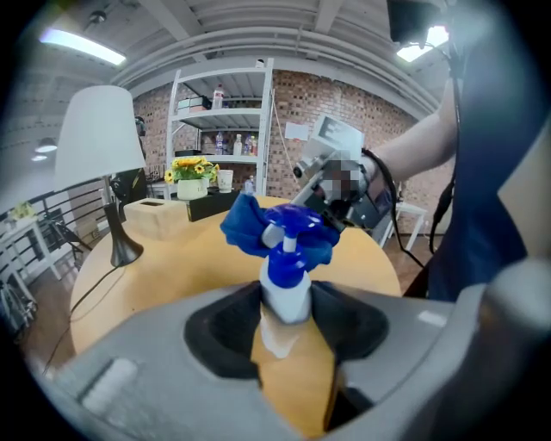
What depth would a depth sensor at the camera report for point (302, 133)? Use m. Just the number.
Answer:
1.48
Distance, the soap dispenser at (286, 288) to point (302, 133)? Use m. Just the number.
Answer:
1.83
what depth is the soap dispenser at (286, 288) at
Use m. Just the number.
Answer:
0.09
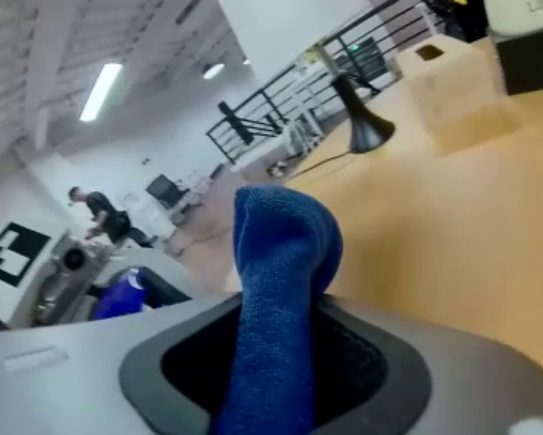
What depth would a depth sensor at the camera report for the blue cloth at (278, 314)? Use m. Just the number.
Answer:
0.08
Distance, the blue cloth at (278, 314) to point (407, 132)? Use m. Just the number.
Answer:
0.36
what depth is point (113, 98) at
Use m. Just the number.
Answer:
3.42
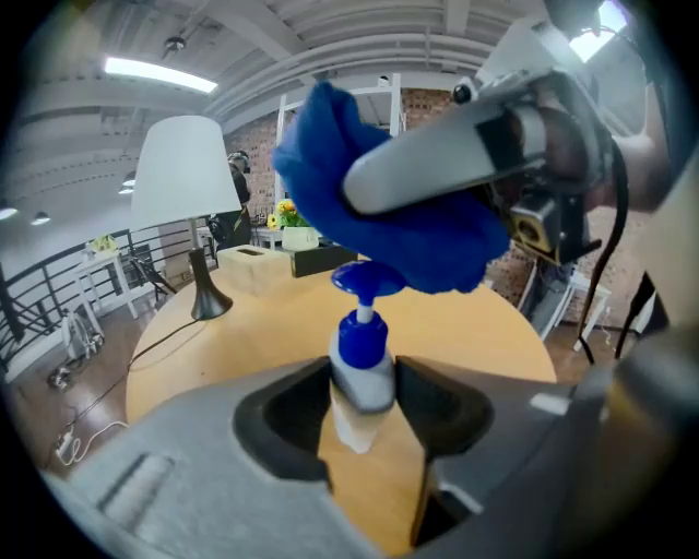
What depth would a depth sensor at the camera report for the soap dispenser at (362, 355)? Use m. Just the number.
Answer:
0.06
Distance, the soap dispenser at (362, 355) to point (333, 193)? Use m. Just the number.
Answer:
0.08
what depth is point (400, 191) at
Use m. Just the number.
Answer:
0.07
